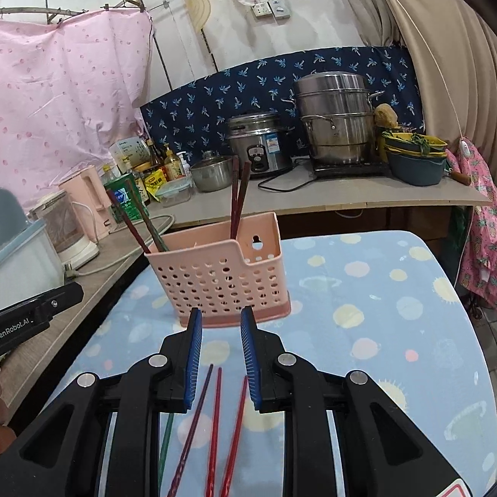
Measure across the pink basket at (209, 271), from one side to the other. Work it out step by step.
Physical size: about 15.9 cm
Edges: (208, 225), (230, 326)
Apparent size = sqrt((230 - 208)^2 + (326 - 225)^2) = 103 px
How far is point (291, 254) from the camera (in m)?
0.47
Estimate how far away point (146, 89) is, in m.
1.08
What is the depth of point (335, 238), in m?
0.48
